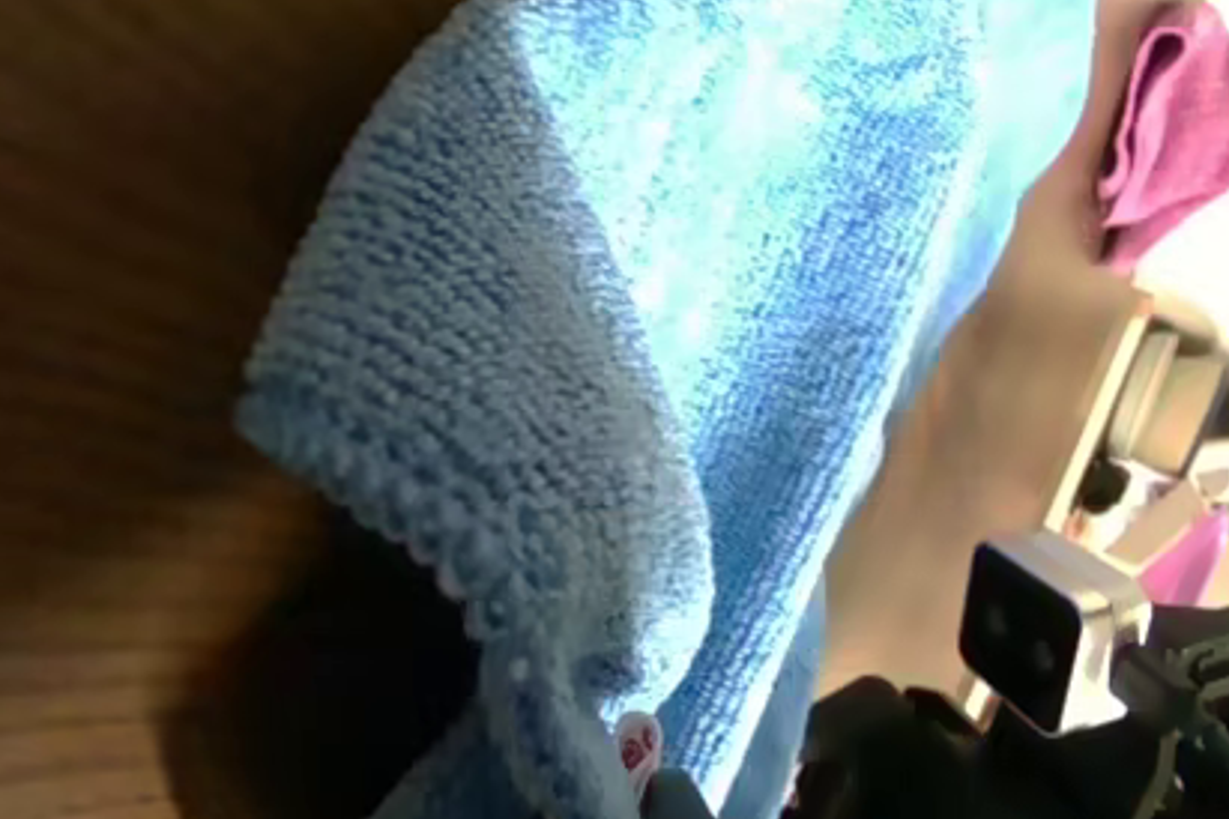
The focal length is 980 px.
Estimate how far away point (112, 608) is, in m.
0.095
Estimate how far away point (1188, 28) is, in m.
0.484
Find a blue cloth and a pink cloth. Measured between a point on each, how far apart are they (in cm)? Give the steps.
Blue cloth: pixel (695, 159), depth ≈ 13.0 cm
Pink cloth: pixel (1179, 156), depth ≈ 53.4 cm
Gap across the image ≈ 33.2 cm
Depth gap = 53.4 − 13.0 = 40.4 cm
Distance = √(gap across the image² + depth gap²) = √(33.2² + 40.4²) = 52.3 cm
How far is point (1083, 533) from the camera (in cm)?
133.7
